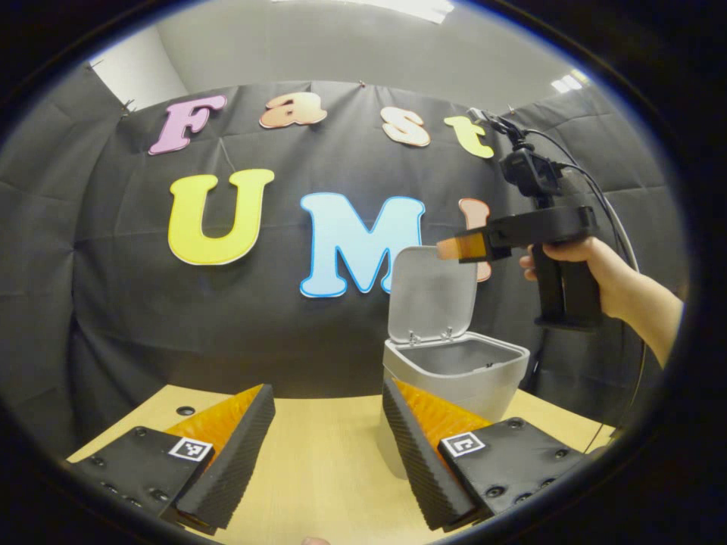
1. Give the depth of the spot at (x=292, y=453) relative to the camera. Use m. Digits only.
0.376
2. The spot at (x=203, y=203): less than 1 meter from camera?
Yes.
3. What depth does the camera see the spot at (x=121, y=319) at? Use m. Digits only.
0.488
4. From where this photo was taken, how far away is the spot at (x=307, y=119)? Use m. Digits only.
0.734
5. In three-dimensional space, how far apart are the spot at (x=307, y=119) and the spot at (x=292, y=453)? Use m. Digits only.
1.176
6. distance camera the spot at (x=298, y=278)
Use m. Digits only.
0.673
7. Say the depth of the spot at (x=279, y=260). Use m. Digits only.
0.661
